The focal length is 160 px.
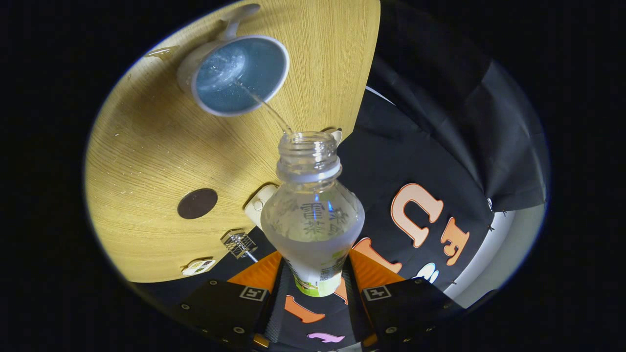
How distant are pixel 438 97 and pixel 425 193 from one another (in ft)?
1.900

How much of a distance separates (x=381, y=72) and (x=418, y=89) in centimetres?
21.6

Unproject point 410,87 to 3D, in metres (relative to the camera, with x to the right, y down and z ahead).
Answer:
(0.470, -0.552, 0.567)

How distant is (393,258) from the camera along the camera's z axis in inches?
23.05

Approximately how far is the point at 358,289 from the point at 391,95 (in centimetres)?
98.1

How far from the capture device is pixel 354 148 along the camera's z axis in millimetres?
748

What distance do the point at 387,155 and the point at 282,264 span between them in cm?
77.0

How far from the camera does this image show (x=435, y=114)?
0.610m

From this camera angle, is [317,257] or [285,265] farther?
[285,265]

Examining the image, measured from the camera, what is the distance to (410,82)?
53.8 cm

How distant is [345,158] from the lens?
731mm

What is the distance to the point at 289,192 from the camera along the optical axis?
0.081 metres

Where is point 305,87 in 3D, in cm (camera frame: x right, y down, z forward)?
(-2.3, -22.1, 27.3)

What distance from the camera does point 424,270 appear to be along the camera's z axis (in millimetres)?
561

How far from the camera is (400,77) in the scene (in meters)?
0.549

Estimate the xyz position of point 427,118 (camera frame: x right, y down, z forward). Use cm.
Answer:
(61.8, -41.0, 67.1)

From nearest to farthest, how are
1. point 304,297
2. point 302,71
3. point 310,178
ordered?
point 310,178 → point 302,71 → point 304,297

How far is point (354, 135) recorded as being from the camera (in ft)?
2.527

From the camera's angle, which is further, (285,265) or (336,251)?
(285,265)

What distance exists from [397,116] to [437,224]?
740mm

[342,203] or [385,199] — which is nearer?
[342,203]

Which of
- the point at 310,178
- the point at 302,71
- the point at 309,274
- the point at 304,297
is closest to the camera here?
the point at 310,178

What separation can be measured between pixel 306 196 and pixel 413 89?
881 millimetres
